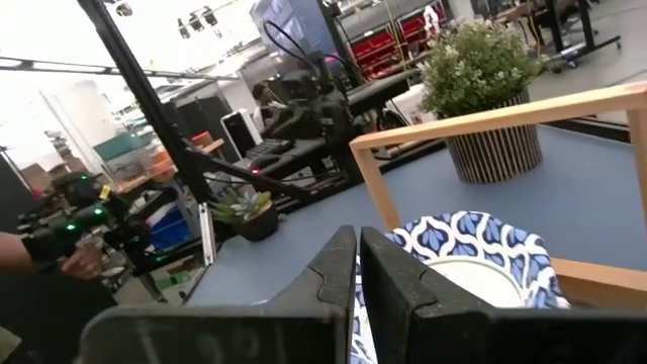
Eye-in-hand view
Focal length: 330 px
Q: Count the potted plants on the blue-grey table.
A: Two
Q: what's the gap in depth from point <627, 157> to point <240, 131>
Give it in m.
A: ~1.96 m.
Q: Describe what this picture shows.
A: A tilted view past dark gripper fingers shows a blue-grey table with two potted plants, a light wooden frame and a blue-and-white patterned item, in a cluttered workshop with a person's hand and equipment at the left.
Q: Is the spot at <475, 252> nearer the camera than point <188, 57>, or is it the reverse?
A: The spot at <475, 252>.
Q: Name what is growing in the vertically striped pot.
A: A bushy green plant
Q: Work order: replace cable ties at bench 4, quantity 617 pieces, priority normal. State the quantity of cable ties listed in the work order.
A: 617 pieces
